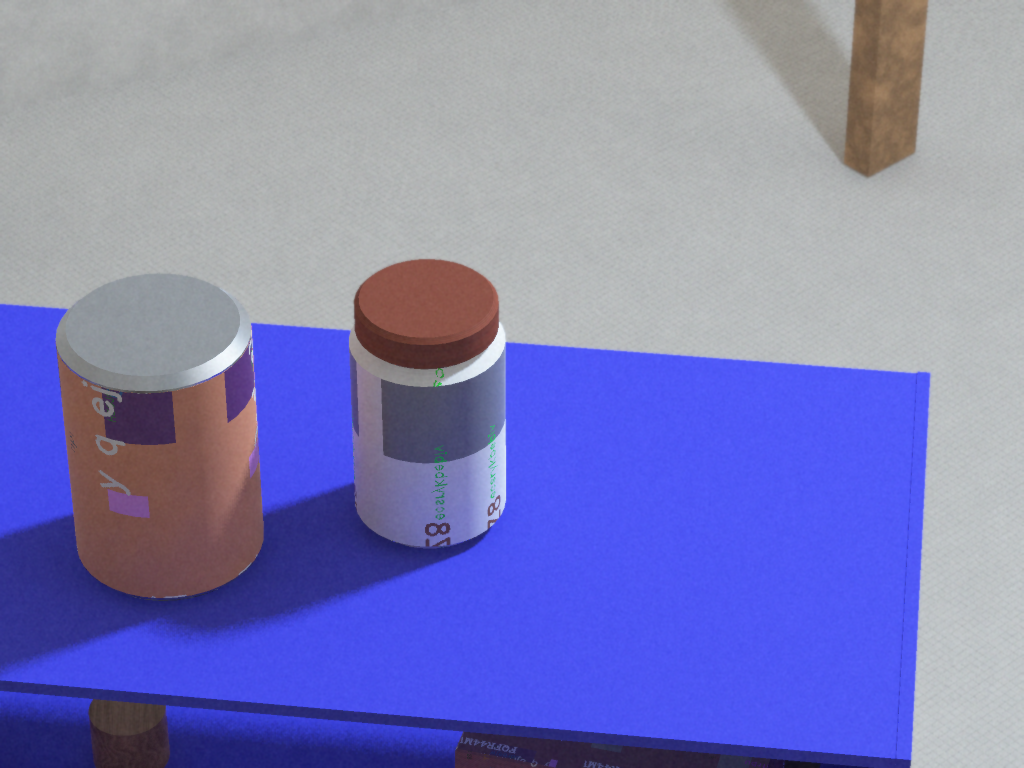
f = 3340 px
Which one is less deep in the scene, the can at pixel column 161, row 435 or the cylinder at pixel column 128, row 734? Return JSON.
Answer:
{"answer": "can"}
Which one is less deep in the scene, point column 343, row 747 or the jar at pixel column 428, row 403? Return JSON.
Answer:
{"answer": "jar at pixel column 428, row 403"}
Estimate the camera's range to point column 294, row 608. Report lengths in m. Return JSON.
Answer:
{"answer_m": 1.30}
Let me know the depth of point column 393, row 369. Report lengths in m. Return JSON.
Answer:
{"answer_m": 1.28}
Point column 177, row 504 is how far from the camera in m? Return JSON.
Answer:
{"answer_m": 1.27}
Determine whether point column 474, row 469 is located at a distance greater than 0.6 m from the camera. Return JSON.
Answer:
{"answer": true}
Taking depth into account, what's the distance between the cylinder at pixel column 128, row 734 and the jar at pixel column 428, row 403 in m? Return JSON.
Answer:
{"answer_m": 0.26}
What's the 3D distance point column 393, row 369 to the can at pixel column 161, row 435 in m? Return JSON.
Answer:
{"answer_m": 0.09}
